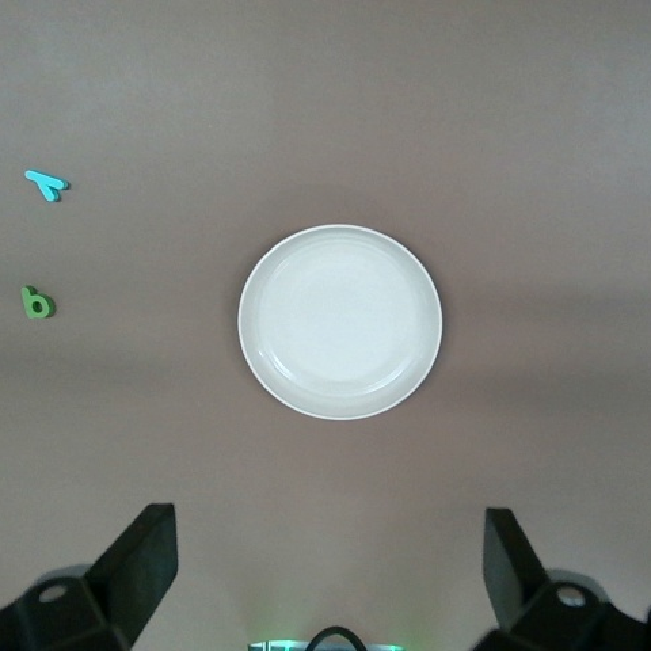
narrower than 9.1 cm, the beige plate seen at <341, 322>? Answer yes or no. no
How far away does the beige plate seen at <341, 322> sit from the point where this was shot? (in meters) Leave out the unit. 0.529
